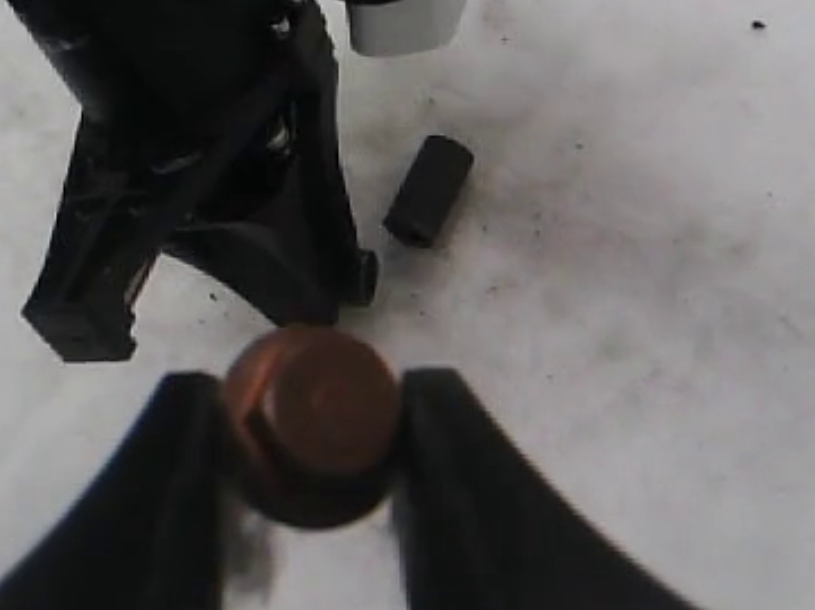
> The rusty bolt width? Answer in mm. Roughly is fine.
17 millimeters
